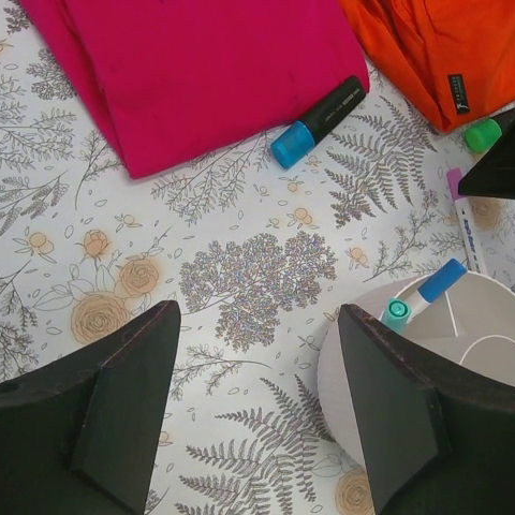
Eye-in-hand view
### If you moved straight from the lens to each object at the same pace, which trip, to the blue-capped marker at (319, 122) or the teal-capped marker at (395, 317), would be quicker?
The teal-capped marker.

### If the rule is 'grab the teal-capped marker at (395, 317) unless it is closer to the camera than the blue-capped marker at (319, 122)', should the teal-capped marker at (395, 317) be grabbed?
No.

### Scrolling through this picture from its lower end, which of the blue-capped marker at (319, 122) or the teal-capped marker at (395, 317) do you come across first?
The teal-capped marker.

